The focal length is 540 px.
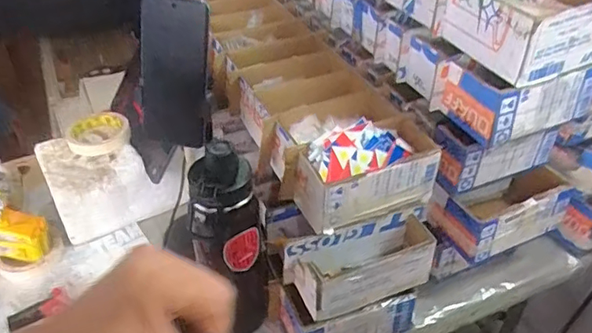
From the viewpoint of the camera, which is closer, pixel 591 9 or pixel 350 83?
pixel 591 9

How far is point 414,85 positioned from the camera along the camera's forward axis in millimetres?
717

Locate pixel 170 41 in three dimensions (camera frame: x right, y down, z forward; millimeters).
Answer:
(-139, -139, 592)

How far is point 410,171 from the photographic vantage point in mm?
614

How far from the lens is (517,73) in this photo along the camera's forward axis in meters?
0.56

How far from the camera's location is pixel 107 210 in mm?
829

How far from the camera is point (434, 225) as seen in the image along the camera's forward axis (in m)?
0.75

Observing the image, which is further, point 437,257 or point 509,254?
point 509,254

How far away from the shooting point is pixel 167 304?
0.891 ft

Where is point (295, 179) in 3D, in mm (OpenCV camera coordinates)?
(0, 15, 636)

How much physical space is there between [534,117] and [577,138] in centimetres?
16.2

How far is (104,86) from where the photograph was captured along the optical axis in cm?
128.8

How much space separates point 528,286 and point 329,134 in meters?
0.40

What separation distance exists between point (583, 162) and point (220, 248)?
0.51m

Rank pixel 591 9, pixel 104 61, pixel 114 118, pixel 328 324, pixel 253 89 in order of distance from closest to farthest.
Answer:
pixel 591 9, pixel 328 324, pixel 253 89, pixel 114 118, pixel 104 61

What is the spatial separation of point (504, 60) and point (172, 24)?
0.36 meters

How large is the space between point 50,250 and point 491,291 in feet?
2.12

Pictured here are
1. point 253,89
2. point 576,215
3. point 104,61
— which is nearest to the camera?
point 253,89

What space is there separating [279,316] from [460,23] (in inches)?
16.94

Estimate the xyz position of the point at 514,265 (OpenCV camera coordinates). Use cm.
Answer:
(32.1, 14.6, 78.6)

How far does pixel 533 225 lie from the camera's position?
701 mm

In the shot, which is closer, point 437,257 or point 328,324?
point 328,324

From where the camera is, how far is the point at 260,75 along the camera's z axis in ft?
2.61
